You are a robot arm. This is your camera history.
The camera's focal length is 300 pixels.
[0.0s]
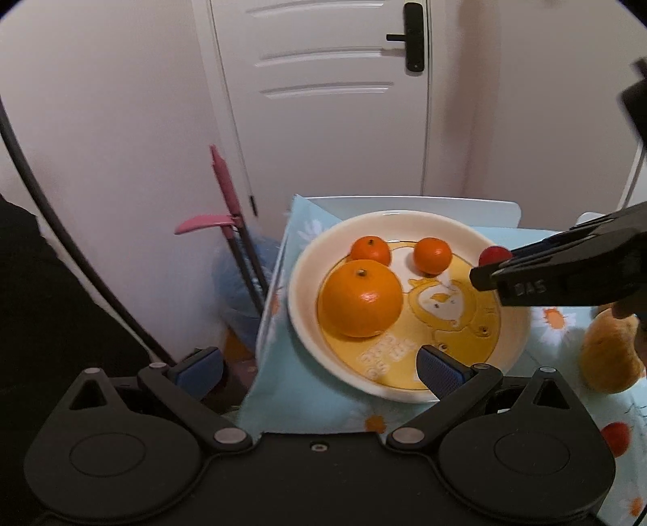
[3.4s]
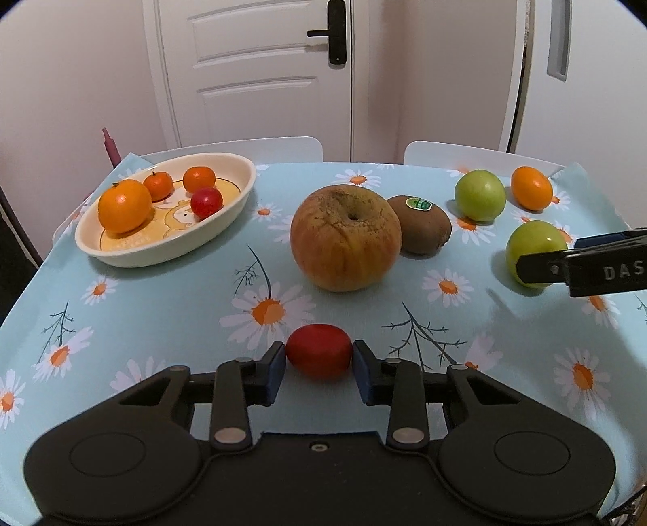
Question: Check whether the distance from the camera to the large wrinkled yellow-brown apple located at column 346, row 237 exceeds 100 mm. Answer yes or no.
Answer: Yes.

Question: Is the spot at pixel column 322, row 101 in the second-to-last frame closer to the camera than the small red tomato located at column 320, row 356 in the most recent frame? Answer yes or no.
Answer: No.

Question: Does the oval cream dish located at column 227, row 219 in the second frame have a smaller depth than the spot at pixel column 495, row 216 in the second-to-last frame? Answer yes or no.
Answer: Yes.

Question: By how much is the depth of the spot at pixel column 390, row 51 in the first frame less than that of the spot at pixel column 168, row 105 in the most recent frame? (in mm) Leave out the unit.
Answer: 199

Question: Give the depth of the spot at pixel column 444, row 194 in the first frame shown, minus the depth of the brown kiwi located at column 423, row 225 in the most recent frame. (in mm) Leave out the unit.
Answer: 1015

